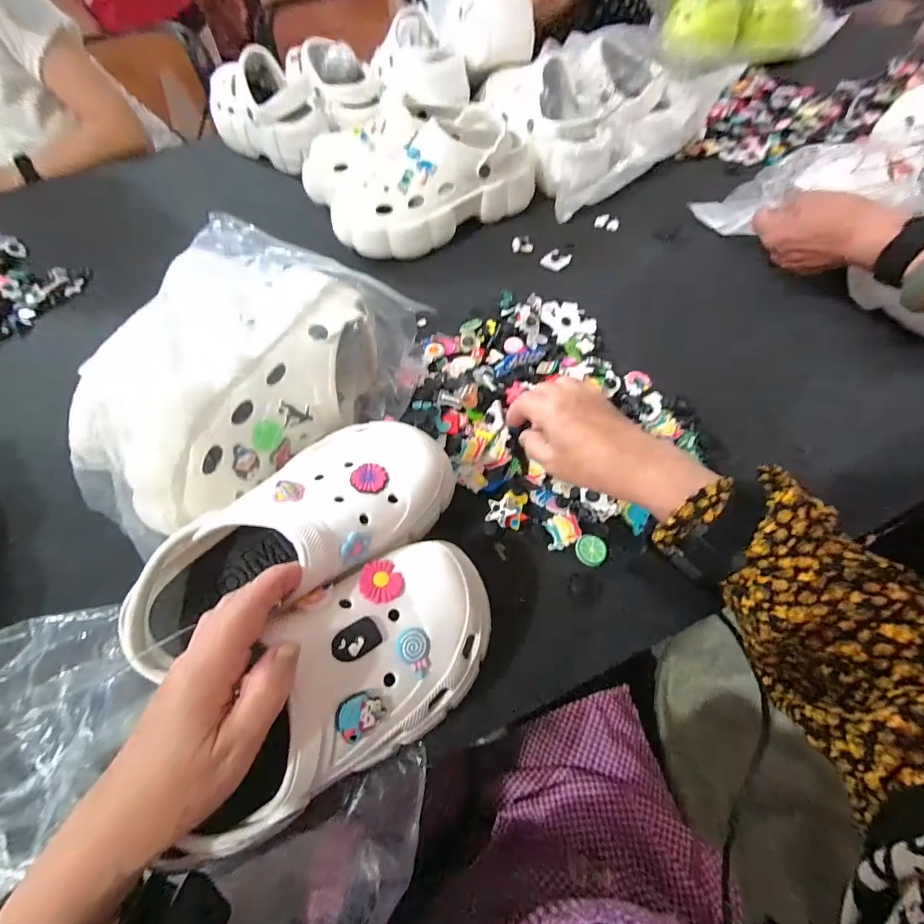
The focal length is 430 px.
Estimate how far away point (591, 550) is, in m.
0.363
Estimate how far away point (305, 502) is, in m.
0.273
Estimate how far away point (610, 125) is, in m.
0.550
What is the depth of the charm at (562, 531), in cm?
37.8
